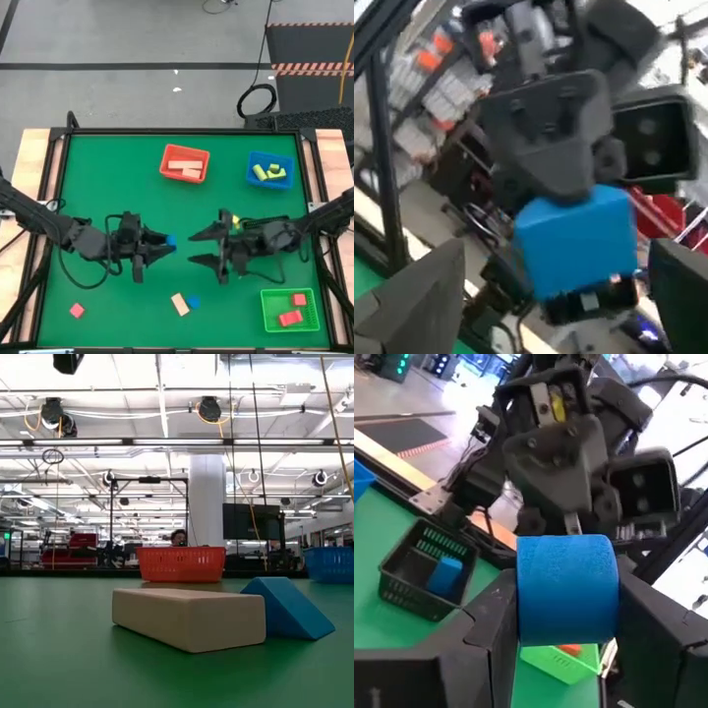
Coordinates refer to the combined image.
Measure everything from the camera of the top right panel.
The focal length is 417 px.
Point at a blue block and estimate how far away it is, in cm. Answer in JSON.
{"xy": [577, 245], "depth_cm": 14.1}
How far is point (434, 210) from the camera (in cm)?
345.1
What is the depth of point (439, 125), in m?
2.92
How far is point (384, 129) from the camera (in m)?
0.52
